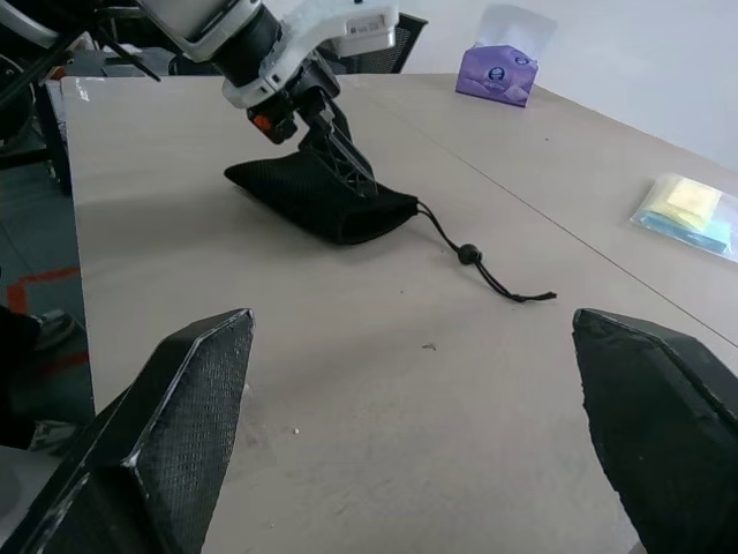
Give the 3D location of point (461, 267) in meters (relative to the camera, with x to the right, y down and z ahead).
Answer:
(0.078, -0.008, 0.360)

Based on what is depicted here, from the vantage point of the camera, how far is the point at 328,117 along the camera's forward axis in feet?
1.02

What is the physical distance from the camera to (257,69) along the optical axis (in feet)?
0.94

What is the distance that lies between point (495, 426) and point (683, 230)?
0.34m

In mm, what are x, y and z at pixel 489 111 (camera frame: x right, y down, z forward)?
(197, -256, 709)

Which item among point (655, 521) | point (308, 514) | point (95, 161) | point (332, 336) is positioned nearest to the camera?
point (655, 521)

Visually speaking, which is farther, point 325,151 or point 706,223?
point 706,223

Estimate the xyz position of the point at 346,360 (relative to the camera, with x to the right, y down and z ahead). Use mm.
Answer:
(-9, 49, 271)

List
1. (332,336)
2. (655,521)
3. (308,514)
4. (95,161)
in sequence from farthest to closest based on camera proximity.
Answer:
(95,161) > (332,336) > (308,514) > (655,521)

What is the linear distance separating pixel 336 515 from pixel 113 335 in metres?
0.16

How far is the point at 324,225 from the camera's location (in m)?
0.34

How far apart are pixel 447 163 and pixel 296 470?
399 millimetres

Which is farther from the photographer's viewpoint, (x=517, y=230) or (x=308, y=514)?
(x=517, y=230)

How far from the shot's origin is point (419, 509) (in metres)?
0.21

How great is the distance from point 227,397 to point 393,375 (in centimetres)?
19.1

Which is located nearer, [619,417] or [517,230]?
[619,417]

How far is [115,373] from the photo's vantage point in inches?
9.33

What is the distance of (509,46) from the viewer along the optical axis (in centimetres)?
68.9

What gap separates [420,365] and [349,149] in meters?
0.16

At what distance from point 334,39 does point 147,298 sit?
7.81 inches

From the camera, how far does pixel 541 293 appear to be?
0.35 meters

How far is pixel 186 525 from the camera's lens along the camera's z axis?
6.7 centimetres

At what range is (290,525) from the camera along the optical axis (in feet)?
0.63
